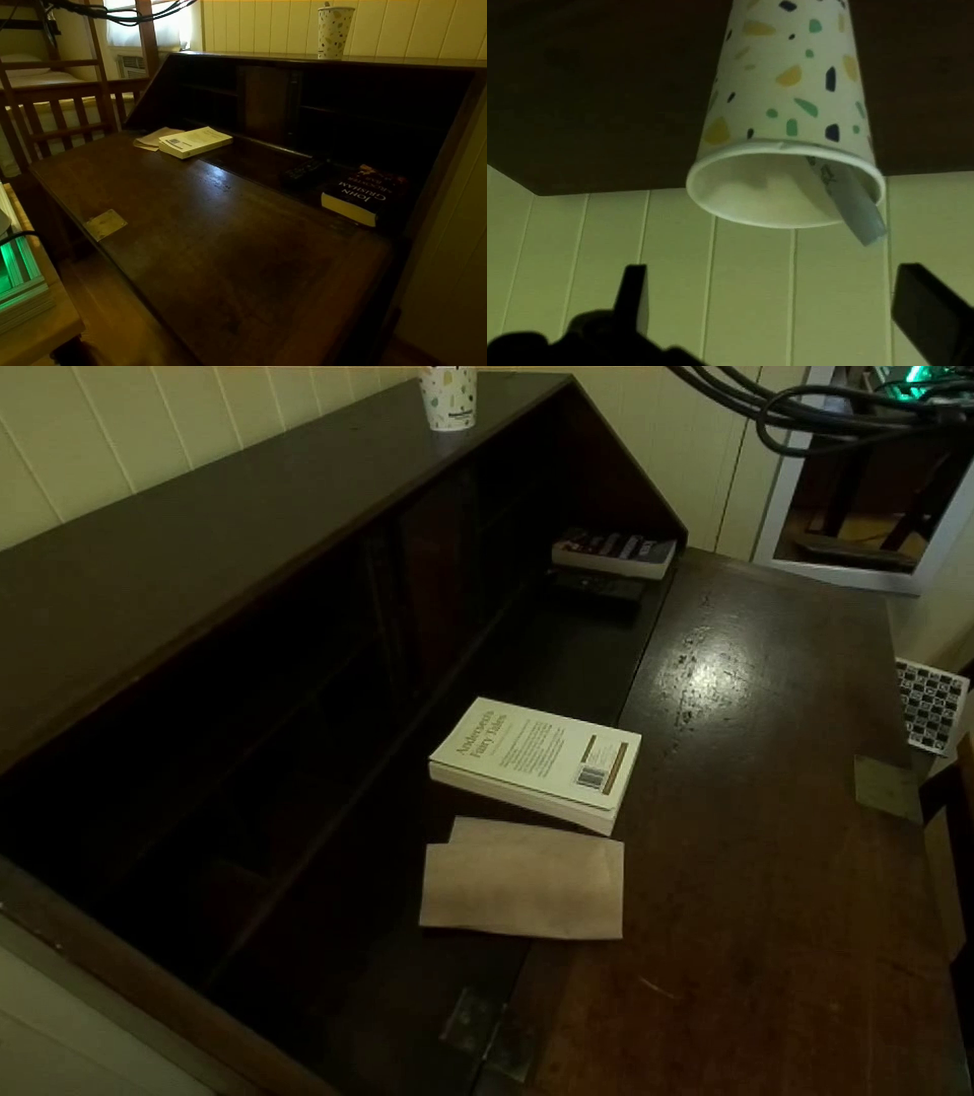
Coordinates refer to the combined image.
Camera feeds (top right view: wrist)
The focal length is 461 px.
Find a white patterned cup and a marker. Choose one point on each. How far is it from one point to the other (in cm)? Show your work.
White patterned cup: at (786, 87), depth ≈ 19.1 cm
Marker: at (856, 208), depth ≈ 21.0 cm
Difference across the image ≈ 6.1 cm
Depth difference = 21.0 - 19.1 = 1.9 cm
Distance = √(difference across the image² + depth difference²) = √(6.1² + 1.9²) = 6.4 cm
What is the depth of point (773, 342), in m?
0.43
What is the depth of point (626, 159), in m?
0.45
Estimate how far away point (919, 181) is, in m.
0.43
